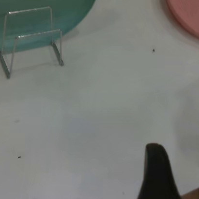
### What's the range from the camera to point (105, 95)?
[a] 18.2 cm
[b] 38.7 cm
b

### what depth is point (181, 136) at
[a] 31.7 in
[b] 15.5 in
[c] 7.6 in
b

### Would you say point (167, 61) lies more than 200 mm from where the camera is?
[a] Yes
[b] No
a

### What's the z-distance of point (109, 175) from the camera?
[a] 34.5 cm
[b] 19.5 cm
a

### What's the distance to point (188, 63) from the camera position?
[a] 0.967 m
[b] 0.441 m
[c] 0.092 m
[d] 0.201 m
b

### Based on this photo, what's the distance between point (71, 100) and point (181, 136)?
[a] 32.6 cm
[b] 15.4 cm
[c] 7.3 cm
b

